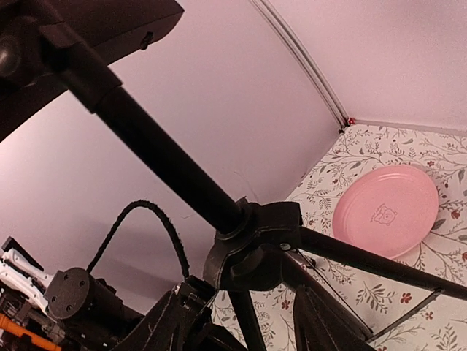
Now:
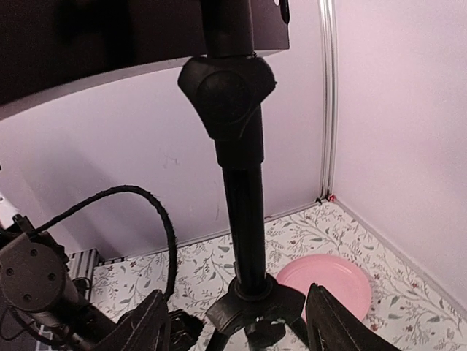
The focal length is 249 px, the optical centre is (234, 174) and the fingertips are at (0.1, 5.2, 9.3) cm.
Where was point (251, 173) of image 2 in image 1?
[112, 101]
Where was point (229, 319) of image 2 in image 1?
[220, 269]
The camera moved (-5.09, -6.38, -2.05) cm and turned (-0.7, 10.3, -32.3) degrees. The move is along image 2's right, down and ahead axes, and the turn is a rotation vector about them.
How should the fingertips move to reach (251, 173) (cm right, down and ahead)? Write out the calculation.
Same point in image 1: (112, 101)
Lens distortion: too large to triangulate
Depth ≈ 10.9 cm
Right of the camera = (x - centre x) · depth / focal length = (251 - 234) · 10.9 / 249 = 0.7 cm
Down from the camera = (y - centre y) · depth / focal length = (173 - 174) · 10.9 / 249 = 0.0 cm
Offset = (right, down, depth) - fingertips = (0.7, 0.0, 10.9) - (0.1, 5.2, 9.3) = (0.6, -5.2, 1.6) cm
Between the fingers? no
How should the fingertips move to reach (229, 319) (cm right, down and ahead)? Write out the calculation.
Same point in image 1: (220, 269)
Lens distortion: large, but it has little effect on this depth
Without the rotation = (220, 269) rotated by (0.7, -10.3, 32.3) degrees = (126, 234)
Disparity in x = 126 - 229 = -103 px
Pixels from centre = 126 - 234 = -108 px
Depth = (focal length · move right - pixels from centre · move ahead) / disparity = (249 · (-5.09) - (-108) · (-2.05)) / (-103) = (-1267.41 - 221.4) / (-103) = -1488.81 / (-103) = 14.5 cm
Right of the camera ≈ -0.3 cm
Down from the camera ≈ 9.6 cm
Offset = (right, down, depth) - fingertips = (-0.3, 9.6, 14.5) - (0.1, 5.2, 9.3) = (-0.4, 4.4, 5.2) cm
Between the fingers? no
